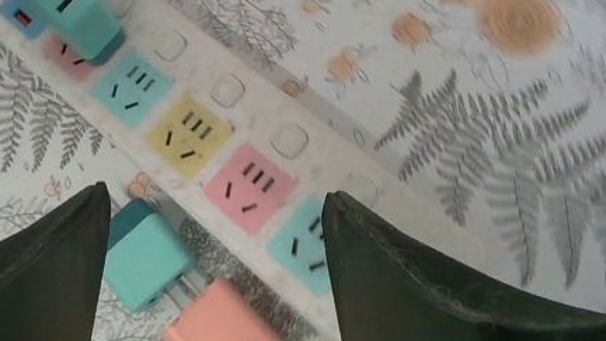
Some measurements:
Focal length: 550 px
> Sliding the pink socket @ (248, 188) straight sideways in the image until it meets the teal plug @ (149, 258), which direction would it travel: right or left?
left
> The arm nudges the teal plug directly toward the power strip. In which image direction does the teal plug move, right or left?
right
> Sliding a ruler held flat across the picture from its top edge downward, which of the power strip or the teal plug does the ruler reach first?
the power strip
